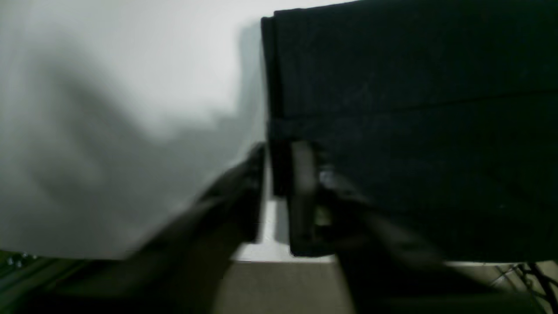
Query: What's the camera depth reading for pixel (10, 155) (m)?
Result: Pixel (10, 155) is at a depth of 0.233 metres.
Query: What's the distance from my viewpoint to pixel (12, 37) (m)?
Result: In this image, the depth of pixel (12, 37) is roughly 0.216 metres.
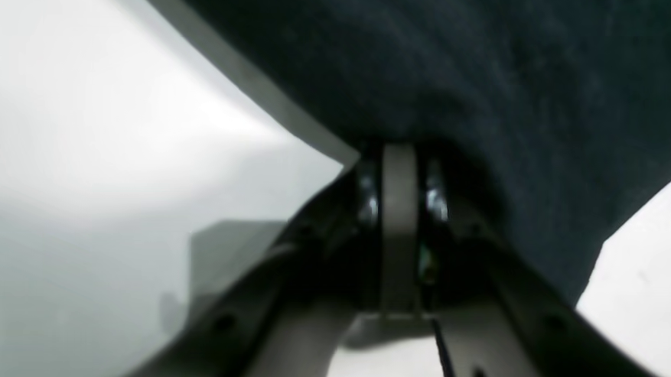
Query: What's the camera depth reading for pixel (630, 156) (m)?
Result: Pixel (630, 156) is at a depth of 0.147 metres.
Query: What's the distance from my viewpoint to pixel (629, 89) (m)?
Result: In this image, the depth of pixel (629, 89) is roughly 0.145 metres.
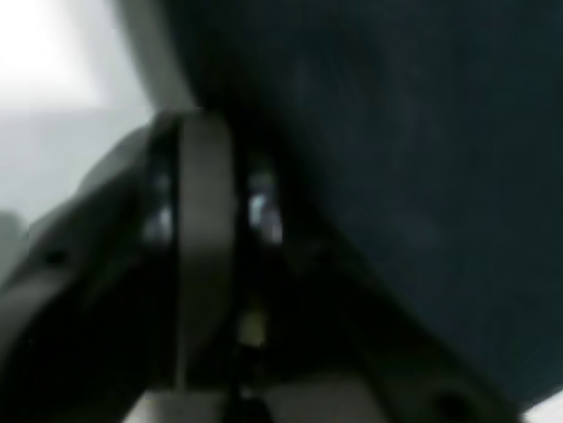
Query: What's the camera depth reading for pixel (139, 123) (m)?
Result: Pixel (139, 123) is at a depth of 0.111 metres.
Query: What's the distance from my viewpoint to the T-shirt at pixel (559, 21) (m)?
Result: In this image, the depth of the T-shirt at pixel (559, 21) is roughly 0.145 metres.
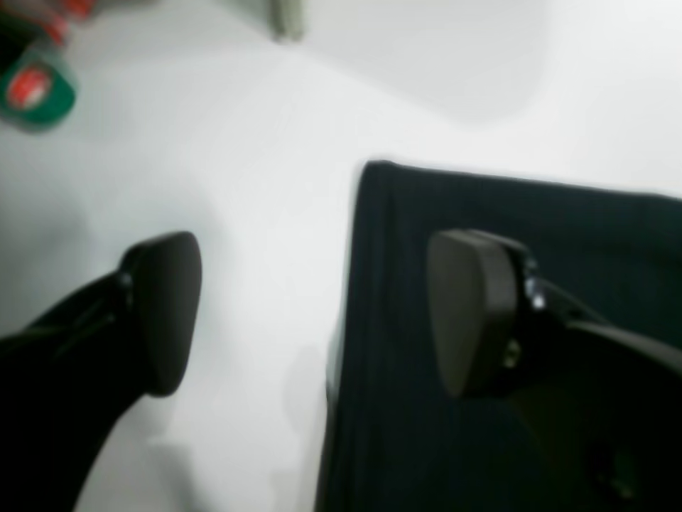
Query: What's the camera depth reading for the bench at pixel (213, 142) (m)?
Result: The bench at pixel (213, 142) is at a depth of 0.284 metres.
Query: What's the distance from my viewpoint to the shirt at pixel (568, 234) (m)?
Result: In this image, the depth of the shirt at pixel (568, 234) is roughly 0.242 metres.
